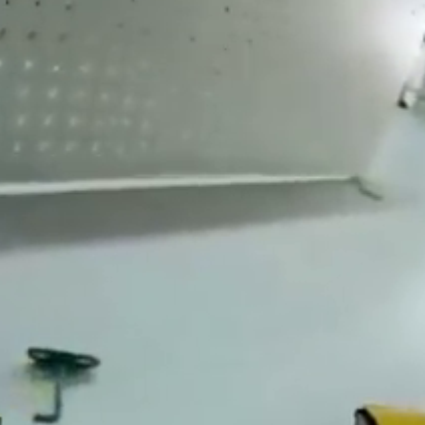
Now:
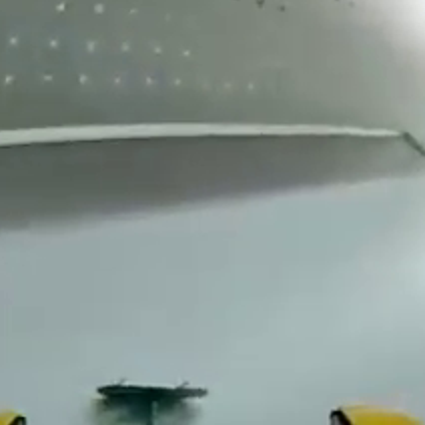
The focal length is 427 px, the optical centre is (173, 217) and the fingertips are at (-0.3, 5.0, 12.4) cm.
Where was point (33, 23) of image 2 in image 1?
[27, 98]
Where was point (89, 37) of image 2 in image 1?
[74, 108]
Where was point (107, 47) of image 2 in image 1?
[88, 115]
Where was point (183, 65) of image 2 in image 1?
[153, 126]
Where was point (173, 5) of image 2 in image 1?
[140, 78]
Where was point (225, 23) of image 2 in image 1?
[186, 87]
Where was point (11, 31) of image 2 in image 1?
[9, 103]
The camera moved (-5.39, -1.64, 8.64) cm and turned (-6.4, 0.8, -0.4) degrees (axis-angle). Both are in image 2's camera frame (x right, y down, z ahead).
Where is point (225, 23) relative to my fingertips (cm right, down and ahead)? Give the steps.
Same point in image 1: (186, 87)
Lens distortion: too large to triangulate
Depth ≈ 30.0 cm
Right of the camera ≈ 4.0 cm
Down from the camera ≈ -14.8 cm
From the fingertips = (right, down, depth) - fingertips = (4.0, -14.8, 30.0) - (-0.3, 5.0, 12.4) = (4.3, -19.8, 17.6) cm
Would closing now pinch that exact spot? no
